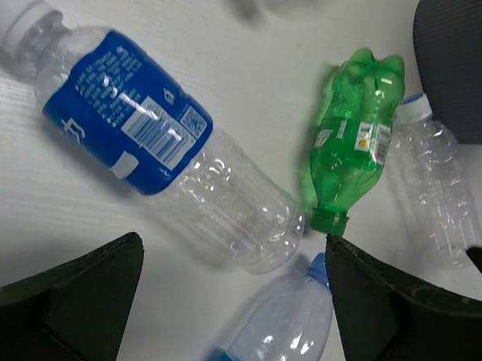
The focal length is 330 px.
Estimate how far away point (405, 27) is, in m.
0.362
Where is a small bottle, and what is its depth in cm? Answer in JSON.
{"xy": [424, 167], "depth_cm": 35.2}
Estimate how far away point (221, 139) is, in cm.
19.3
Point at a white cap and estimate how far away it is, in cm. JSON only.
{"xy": [415, 108], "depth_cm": 33.0}
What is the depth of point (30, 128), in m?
0.186
